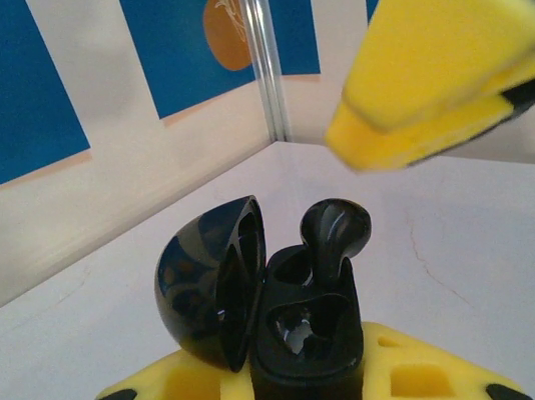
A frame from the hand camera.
how far is it the earbud @ x=337, y=225 to the lid @ x=209, y=272
I need it in centimetres. Answer in JSON.

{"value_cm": 3.2}

Who is nearer to the camera, the earbud @ x=337, y=225 or the lid @ x=209, y=272? Answer in JSON.

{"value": "lid"}

need width of the earbud @ x=337, y=225
I need it in centimetres. Answer in JSON.

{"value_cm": 1.4}

